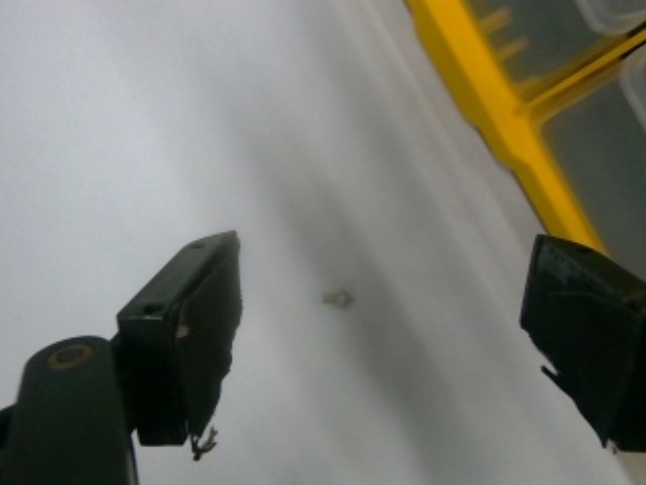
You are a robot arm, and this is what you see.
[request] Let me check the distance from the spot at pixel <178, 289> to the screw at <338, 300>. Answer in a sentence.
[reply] Going straight from the spot at pixel <178, 289> to the screw at <338, 300> covers 13.8 cm.
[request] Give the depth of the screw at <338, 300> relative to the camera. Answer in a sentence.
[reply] The distance between the camera and the screw at <338, 300> comes out to 20.7 cm.
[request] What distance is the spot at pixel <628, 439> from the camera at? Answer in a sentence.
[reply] The range from the camera to the spot at pixel <628, 439> is 7.0 cm.
